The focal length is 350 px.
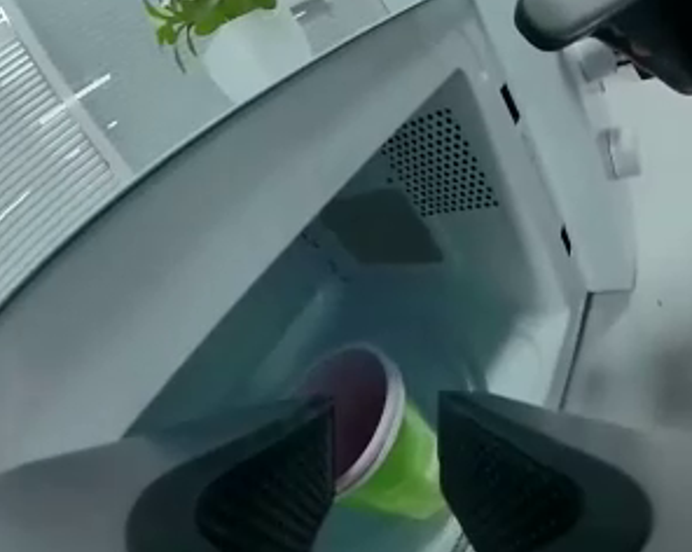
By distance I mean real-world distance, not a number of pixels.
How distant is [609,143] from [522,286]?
11.5 cm

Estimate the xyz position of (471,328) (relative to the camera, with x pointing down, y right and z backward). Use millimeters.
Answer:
(41, 92, -252)

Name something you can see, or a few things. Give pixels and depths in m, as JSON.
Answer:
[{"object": "green cup", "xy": [400, 473], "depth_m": 0.136}]

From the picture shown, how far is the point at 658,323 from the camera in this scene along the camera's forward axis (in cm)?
20.1

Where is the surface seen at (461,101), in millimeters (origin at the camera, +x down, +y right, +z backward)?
(-85, 56, -152)

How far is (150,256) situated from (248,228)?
0.023 m

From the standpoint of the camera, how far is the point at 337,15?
3.331 ft

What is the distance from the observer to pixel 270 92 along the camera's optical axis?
8.2cm

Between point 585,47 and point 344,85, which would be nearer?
point 344,85

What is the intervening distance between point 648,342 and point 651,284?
0.178 ft

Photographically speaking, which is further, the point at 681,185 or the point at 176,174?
the point at 681,185

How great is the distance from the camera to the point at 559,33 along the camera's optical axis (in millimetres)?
96

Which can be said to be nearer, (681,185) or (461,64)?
(461,64)

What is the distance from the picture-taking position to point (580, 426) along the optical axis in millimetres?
66

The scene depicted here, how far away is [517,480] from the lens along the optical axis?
0.214 feet

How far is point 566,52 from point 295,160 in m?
0.174

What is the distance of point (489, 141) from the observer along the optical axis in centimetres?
16.0

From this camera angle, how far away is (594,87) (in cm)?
17.0
